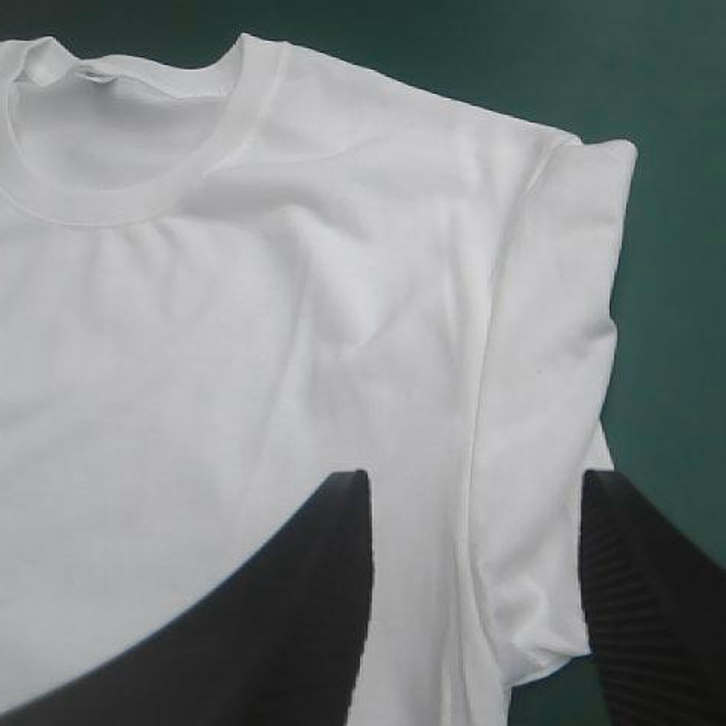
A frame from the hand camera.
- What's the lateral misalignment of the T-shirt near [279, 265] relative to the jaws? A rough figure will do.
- Maybe 9 cm left.
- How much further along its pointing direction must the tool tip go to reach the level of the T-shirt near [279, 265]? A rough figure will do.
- Approximately 24 cm.
